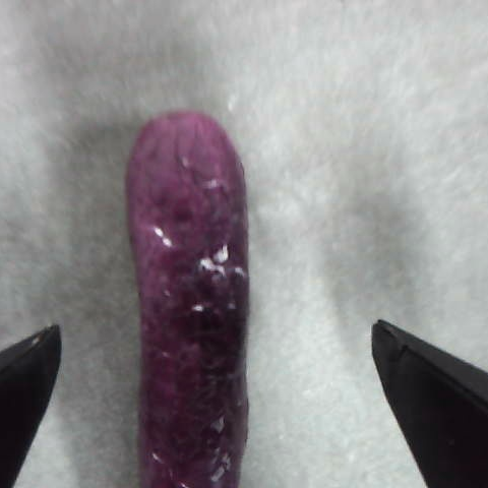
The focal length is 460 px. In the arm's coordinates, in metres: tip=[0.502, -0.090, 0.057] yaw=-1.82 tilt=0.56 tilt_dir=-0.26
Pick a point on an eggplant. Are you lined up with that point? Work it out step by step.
Eggplant: at (191, 306)
Going straight down, the gripper lands at: (217, 337)
Offset right in the picture ≈ -0.008 m
Offset up in the picture ≈ 0.009 m
Picture right, in the arm's axes = (cos(yaw), sin(yaw)) = (cos(-1.82), sin(-1.82)) = (-0.247, -0.969)
Picture up, in the arm's axes = (-sin(yaw), cos(yaw)) = (0.969, -0.247)
Move = offset right × picture right + offset up × picture up = -0.008 × (-0.247, -0.969) + 0.009 × (0.969, -0.247) = (0.011, 0.006) m
New position = tip + move = (0.502, -0.090) + (0.011, 0.006) = (0.513, -0.084) m
Length of the move = √(0.011² + 0.006²) = 0.013 m
Lined up (within 0.02 m)? 0.013 < 0.02, so yes
